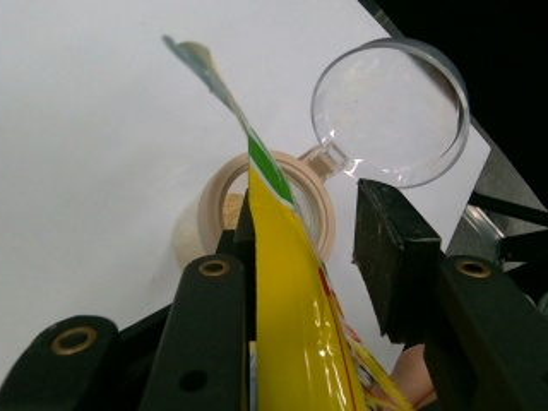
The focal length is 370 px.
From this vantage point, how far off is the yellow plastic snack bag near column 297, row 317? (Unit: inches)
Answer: 3.0 inches.
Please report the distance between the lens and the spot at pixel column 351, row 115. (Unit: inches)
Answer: 7.9 inches.
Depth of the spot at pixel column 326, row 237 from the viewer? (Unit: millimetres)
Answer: 219 millimetres.
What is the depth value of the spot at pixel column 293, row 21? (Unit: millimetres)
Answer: 372 millimetres.
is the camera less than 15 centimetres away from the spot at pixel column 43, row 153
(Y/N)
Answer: N.
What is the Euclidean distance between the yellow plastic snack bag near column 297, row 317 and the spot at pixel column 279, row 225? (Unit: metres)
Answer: 0.025 metres.
